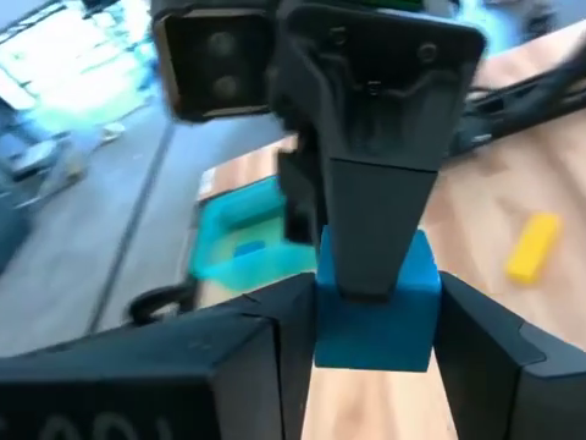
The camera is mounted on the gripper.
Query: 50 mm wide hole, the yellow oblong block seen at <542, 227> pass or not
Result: yep
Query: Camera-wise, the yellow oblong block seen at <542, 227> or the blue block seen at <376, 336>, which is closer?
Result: the blue block
